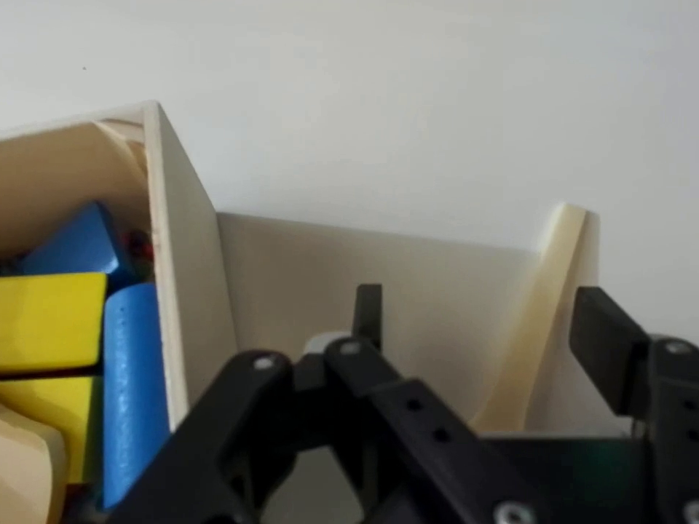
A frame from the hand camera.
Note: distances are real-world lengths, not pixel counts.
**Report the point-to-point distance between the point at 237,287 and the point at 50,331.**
0.062m

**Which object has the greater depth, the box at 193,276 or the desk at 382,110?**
The desk

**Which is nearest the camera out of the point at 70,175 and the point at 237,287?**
The point at 70,175

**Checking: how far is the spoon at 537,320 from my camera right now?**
0.189m

